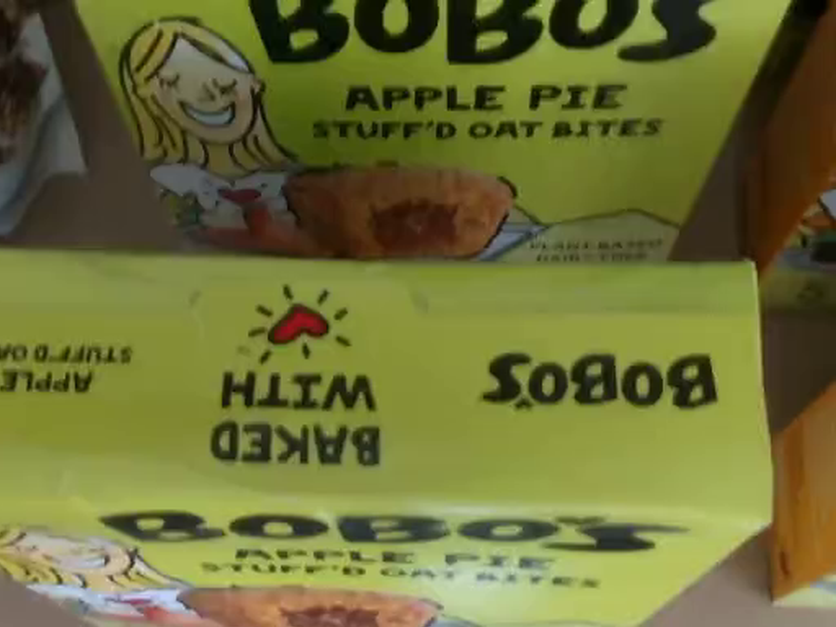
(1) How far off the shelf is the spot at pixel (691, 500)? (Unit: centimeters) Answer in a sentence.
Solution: Its height is 15.2 centimeters.
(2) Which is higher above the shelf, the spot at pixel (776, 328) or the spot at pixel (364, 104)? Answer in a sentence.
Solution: The spot at pixel (364, 104) is higher.
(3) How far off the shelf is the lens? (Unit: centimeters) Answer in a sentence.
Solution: The camera is at 31.1 centimeters.
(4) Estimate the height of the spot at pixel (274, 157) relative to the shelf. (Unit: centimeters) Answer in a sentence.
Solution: It's 8.1 centimeters up.
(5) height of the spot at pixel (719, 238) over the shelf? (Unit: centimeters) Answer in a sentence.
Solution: Its height is 0.0 centimeters.
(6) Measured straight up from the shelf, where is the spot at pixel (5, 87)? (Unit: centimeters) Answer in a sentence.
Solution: Its height is 5.6 centimeters.
